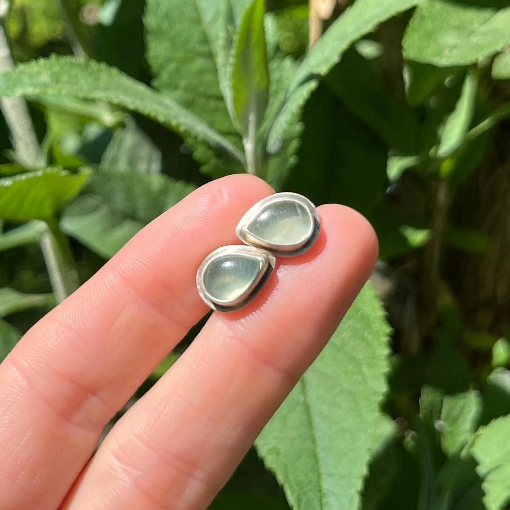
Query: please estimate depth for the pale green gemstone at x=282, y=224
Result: Maybe 15.6 centimeters.
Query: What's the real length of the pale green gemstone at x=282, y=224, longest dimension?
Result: Roughly 1.1 centimeters at its longest.
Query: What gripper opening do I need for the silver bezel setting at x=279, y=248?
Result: About 1.1 centimeters.
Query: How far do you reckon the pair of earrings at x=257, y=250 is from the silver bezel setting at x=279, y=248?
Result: I get 0.5 centimeters.
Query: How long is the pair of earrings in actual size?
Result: I make the pair of earrings about 2.6 centimeters.
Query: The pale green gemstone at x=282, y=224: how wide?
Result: Roughly 0.7 centimeters.
